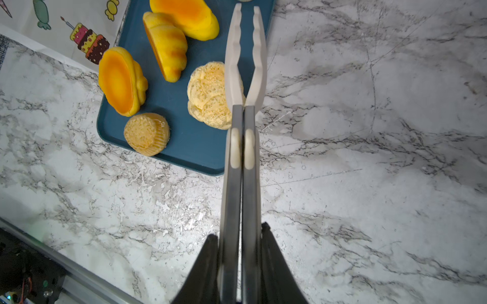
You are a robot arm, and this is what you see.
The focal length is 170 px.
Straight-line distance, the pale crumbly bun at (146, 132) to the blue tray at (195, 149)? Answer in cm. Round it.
About 8 cm
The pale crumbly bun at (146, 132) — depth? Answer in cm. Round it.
About 26 cm
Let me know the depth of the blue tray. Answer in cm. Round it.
About 28 cm
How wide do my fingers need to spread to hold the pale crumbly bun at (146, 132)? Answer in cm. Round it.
About 7 cm
